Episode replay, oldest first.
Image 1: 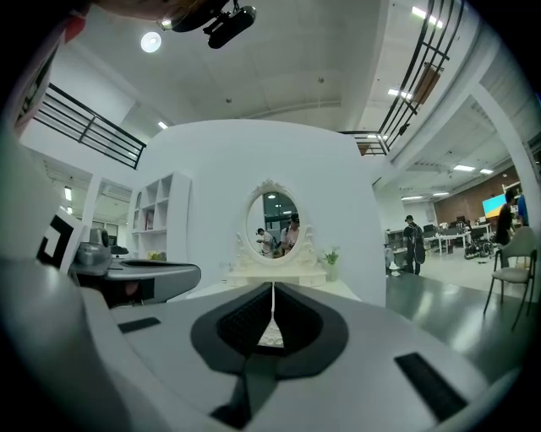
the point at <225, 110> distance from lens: 3.7 m.
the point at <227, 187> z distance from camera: 1.2 m.
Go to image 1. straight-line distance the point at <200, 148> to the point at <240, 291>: 1.9 m.
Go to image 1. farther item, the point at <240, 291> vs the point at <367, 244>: The point at <367, 244>.
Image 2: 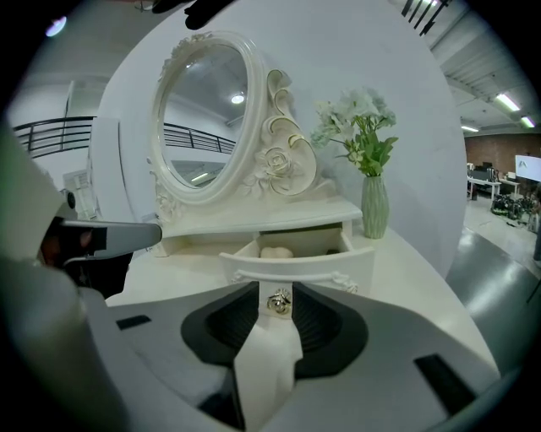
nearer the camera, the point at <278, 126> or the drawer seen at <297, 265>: The drawer seen at <297, 265>.
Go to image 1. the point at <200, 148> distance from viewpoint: 1.4 m.
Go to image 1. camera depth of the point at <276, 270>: 0.9 m.
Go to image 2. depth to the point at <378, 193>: 0.2 m.
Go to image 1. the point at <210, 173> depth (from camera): 1.3 m.
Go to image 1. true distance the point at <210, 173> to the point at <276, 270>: 1.2 m.
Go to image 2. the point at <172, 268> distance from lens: 0.3 m.
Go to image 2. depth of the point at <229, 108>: 3.7 m.
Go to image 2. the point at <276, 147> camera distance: 0.3 m.
